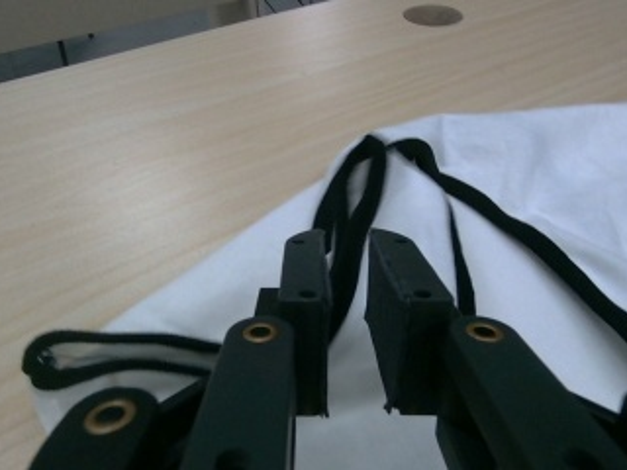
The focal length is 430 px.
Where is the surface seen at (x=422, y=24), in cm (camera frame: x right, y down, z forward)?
(9.0, -17.4, 35.0)

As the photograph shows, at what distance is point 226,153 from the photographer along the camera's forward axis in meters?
0.23

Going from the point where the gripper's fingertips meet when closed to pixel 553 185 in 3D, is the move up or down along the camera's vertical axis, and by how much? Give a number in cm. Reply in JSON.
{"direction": "up", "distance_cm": 3.1}

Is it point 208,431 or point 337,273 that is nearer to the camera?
point 208,431

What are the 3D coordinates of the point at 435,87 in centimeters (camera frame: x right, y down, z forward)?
(7.9, -9.6, 27.5)

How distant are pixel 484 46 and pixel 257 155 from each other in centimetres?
20.4

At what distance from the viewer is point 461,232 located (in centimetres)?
18.4

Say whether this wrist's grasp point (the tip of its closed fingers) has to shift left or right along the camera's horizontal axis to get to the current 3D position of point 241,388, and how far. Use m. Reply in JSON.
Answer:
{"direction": "left", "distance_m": 0.019}

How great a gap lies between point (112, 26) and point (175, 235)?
1.45m

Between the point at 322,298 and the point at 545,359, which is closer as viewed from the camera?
the point at 322,298

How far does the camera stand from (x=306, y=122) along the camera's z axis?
252 millimetres

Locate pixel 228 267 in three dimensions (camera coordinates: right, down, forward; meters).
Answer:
(-0.035, 0.013, 0.174)

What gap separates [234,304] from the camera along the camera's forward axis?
162 millimetres

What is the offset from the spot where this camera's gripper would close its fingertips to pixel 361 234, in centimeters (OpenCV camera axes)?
(1.1, -0.8, 6.9)

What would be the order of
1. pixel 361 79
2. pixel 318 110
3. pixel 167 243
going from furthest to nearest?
pixel 361 79
pixel 318 110
pixel 167 243

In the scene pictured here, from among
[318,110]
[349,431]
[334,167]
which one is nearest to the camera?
[349,431]

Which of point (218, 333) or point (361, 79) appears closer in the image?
point (218, 333)

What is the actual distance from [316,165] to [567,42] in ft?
0.77

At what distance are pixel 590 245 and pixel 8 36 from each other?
1.59 metres

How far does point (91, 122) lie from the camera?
0.860 ft

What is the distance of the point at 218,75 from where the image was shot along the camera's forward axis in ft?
0.98

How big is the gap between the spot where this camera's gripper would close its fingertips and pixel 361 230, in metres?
0.07

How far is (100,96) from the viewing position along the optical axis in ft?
0.93

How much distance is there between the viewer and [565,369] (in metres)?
0.14

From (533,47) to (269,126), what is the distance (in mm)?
210

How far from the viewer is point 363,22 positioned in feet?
1.17

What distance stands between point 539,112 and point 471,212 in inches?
3.11
